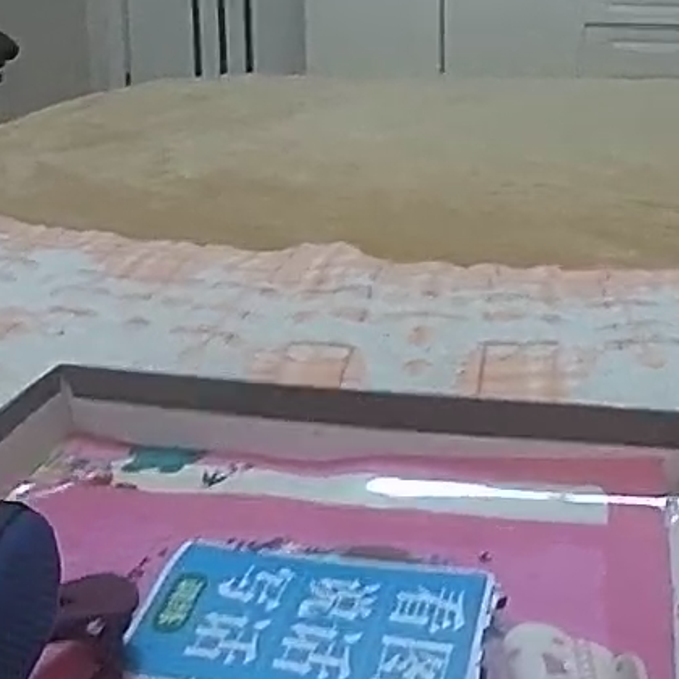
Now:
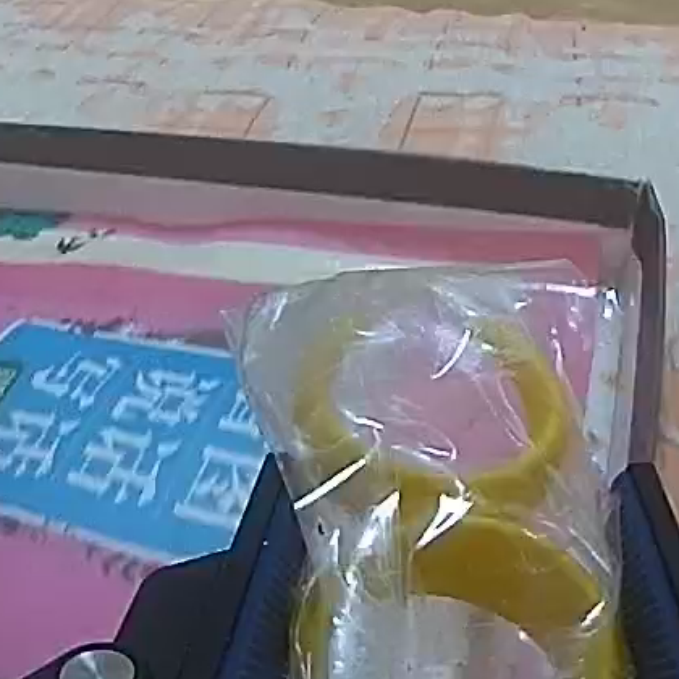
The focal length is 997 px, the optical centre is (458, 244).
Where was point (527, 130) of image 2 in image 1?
[583, 372]
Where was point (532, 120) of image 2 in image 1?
[585, 364]
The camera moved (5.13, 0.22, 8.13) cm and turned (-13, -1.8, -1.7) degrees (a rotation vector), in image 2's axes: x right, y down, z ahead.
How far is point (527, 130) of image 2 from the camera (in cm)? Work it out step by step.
Same point in image 1: (583, 372)
Lens distortion: small
Corrected for the turn = (583, 372) rotated by (13, 1.8, 1.7) degrees = (614, 149)
Parallax in x = 614 - 527 = 87 px
Pixels from centre = 614 - 458 = 156 px
Depth = (focal length * move right - pixels from centre * move ahead) / parallax = (997 * 5.13 - 156 * 8.13) / 87 = (5114.61 - 1268.28) / 87 = 3846.33 / 87 = 44.2 cm
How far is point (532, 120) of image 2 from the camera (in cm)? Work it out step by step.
Same point in image 1: (585, 364)
Lens distortion: small
Corrected for the turn = (585, 364) rotated by (13, 1.8, 1.7) degrees = (617, 141)
Parallax in x = 617 - 532 = 85 px
Pixels from centre = 617 - 458 = 159 px
Depth = (focal length * move right - pixels from centre * move ahead) / parallax = (997 * 5.13 - 159 * 8.13) / 85 = (5114.61 - 1292.67) / 85 = 3821.94 / 85 = 45.0 cm
